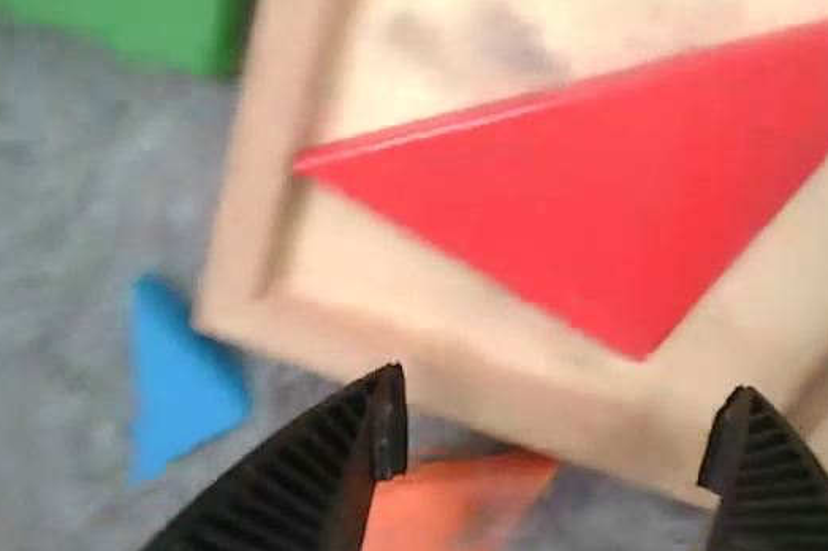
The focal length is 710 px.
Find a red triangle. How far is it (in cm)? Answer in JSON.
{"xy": [634, 214], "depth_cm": 11.9}
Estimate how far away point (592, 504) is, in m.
0.156
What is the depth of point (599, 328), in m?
0.130
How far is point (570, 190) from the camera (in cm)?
11.8
